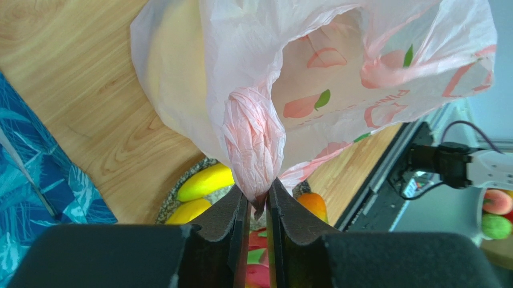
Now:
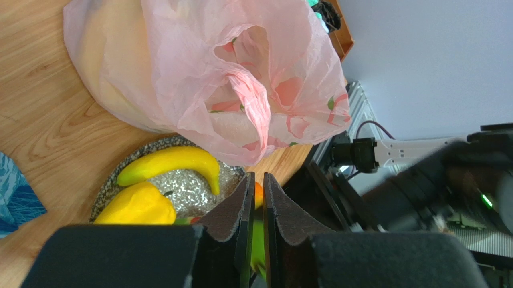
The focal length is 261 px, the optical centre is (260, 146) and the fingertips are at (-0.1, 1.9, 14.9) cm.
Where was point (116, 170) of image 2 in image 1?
[176, 185]
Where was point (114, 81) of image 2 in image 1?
[167, 109]
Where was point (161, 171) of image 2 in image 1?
[218, 188]
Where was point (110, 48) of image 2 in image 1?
[165, 75]
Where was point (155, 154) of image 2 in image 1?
[214, 167]
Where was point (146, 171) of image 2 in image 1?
[205, 188]
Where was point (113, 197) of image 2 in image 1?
[174, 210]
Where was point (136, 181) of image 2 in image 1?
[194, 197]
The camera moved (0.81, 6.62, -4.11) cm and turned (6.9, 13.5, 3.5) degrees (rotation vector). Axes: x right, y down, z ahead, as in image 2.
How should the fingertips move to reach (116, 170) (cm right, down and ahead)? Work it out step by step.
In image 1: (176, 185)
Lens distortion: small
With the camera's turn undone = (176, 185) rotated by (-6.9, -13.5, -3.5) degrees = (101, 232)
Shift in y = 232 − 170 = 62 px
Pixels from centre = 232 − 146 = 86 px
Depth = (focal length × move down − pixels from centre × move ahead) / shift = (261 × 6.62 − 86 × (-4.11)) / 62 = (1727.82 − (-353.46)) / 62 = 2081.28 / 62 = 33.6 cm
Right of the camera = (x − centre x) × depth / focal length = (116 − 260) × 33.6 / 261 = -18.5 cm
Down from the camera = (y − centre y) × depth / focal length = (170 − 146) × 33.6 / 261 = 3.1 cm
Offset = (right, down, depth) − fingertips = (-18.5, 3.1, 33.6) − (-0.1, 1.9, 14.9) = (-18.4, 1.2, 18.7) cm
Between the fingers? no
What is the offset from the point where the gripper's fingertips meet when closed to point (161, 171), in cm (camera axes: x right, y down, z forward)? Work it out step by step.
In image 1: (218, 188)
Lens distortion: small
With the camera's turn undone = (218, 188) rotated by (-6.9, -13.5, -3.5) degrees = (153, 230)
Shift in y = 230 − 171 = 59 px
Pixels from centre = 230 − 146 = 84 px
Depth = (focal length × move down − pixels from centre × move ahead) / shift = (261 × 6.62 − 84 × (-4.11)) / 59 = (1727.82 − (-345.24)) / 59 = 2073.06 / 59 = 35.1 cm
Right of the camera = (x − centre x) × depth / focal length = (161 − 260) × 35.1 / 261 = -13.3 cm
Down from the camera = (y − centre y) × depth / focal length = (171 − 146) × 35.1 / 261 = 3.4 cm
Offset = (right, down, depth) − fingertips = (-13.3, 3.4, 35.1) − (-0.1, 1.9, 14.9) = (-13.2, 1.5, 20.2) cm
Between the fingers? no
